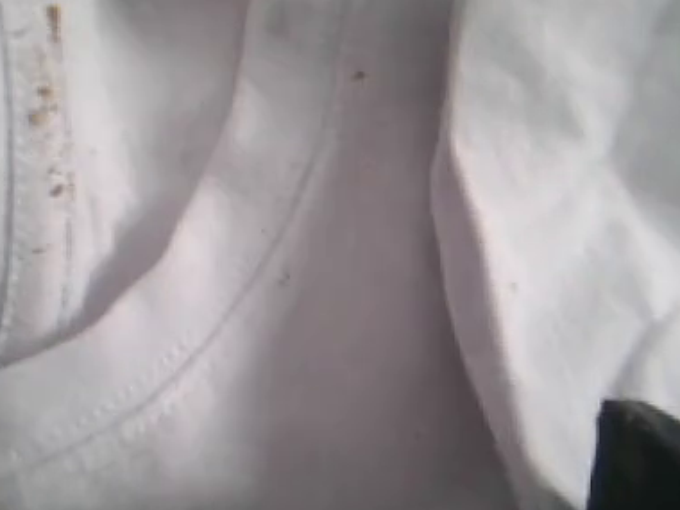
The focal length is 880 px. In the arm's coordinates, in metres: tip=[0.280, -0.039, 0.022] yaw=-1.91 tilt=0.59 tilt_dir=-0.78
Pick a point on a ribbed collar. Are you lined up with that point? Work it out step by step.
Ribbed collar: at (138, 382)
Where the gripper would land: (263, 465)
Error right in the image ~ -0.019 m
Error up in the image ~ 0.010 m
Image right, in the arm's axes = (cos(yaw), sin(yaw)) = (cos(-1.91), sin(-1.91)) = (-0.333, -0.943)
Image up, in the arm's axes = (-sin(yaw), cos(yaw)) = (0.943, -0.333)
Move = error right * image right + error up * image up = -0.019 * (-0.333, -0.943) + 0.010 * (0.943, -0.333) = (0.016, 0.015) m
Goal = tip + move = (0.280, -0.039) + (0.016, 0.015) = (0.296, -0.024) m
Distance to move = sqrt(0.016**2 + 0.015**2) = 0.022 m
Lined up (within 0.02 m)? 0.022 >= 0.02, so no
